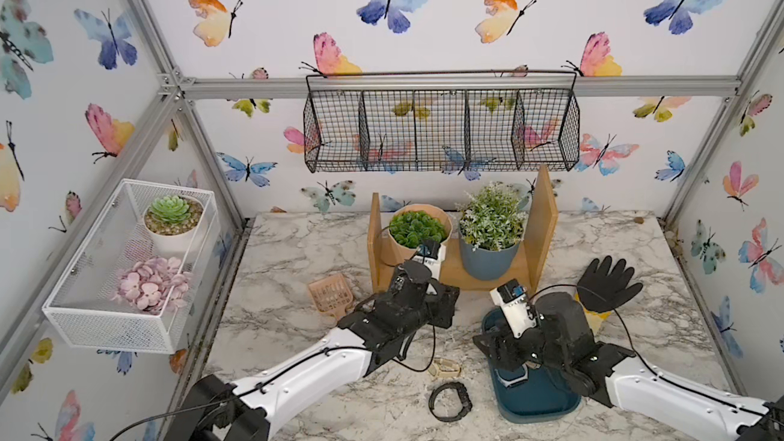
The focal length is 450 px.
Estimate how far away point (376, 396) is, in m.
0.923
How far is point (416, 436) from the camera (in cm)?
87.4
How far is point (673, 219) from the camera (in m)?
1.229
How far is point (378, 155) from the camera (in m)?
1.129
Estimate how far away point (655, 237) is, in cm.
119.3
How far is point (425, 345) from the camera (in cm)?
99.3
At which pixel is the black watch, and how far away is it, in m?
(466, 407), 0.868 m
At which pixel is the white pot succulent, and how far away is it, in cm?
(170, 222), 72.6 cm
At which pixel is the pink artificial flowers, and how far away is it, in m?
(155, 284), 0.635 m
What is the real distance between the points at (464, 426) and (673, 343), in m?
0.499
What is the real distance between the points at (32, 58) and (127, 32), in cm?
21.7
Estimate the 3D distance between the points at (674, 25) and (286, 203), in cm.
98.9
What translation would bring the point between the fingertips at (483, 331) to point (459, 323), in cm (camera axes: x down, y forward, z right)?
0.6, 16.2, -3.4
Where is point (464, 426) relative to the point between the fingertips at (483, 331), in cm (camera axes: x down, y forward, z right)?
18.7, 2.3, -3.4
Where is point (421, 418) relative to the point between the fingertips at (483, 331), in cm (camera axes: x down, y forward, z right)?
17.6, 3.7, -11.8
